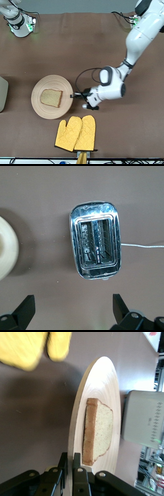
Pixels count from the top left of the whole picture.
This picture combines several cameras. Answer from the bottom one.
Measured from the camera, the toast at (100,431) is 25 cm away.
The range from the camera to the surface at (111,479) is 10 cm.
Looking at the surface at (115,407) and the surface at (16,457), the camera sits closer to the surface at (16,457).
From the viewpoint of this photo, the surface at (151,378) is 102 cm away.
The toast at (100,431) and the surface at (151,378) sit about 97 cm from each other.
